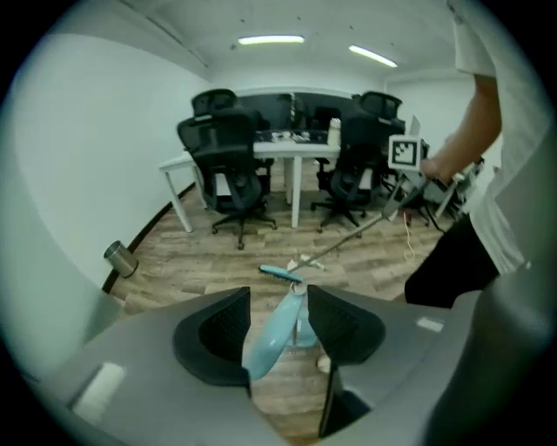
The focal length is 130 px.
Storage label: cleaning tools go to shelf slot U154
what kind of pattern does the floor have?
It has a wood-grain plank pattern in brownish tones.
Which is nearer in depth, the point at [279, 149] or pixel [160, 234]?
The point at [279, 149], it seems.
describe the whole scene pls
Wide fisheye view of an office with black mesh chairs around white desk furniture, a wood-look floor and a metallic bin by the left wall. Dark gripper fingers are in the foreground with a light blue object by them. A person on the right is holding a device with a square black-and-white marker on it.
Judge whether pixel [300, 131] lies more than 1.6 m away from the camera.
No
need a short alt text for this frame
Fisheye gripper view of an office with black chairs and a person at the right holding a device.
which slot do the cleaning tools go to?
Shelf slot U154
